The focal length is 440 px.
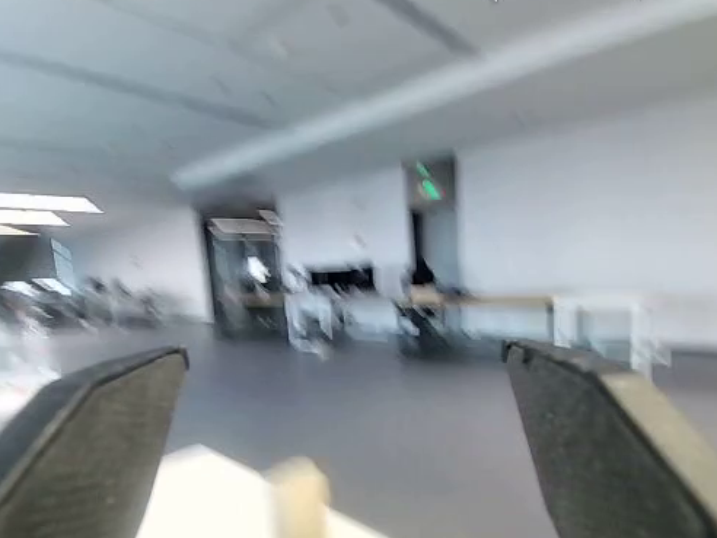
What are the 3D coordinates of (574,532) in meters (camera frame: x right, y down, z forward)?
(0.035, 0.043, 0.069)

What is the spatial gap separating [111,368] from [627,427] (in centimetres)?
8.1

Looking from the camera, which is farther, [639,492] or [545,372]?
[545,372]

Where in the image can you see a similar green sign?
(427, 182)

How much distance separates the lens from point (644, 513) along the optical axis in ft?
0.185

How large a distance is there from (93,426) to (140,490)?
19 mm

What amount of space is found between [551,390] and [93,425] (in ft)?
0.245

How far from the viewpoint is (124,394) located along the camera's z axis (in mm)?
72

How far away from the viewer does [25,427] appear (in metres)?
0.059

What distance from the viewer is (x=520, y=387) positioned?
0.292ft

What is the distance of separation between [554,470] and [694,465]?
25 mm

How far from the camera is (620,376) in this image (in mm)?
66

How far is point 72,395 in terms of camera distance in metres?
0.064

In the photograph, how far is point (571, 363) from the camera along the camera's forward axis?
73 millimetres

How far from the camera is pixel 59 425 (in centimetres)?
5.9

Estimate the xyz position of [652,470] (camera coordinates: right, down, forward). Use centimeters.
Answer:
(3.8, 2.6, 5.6)
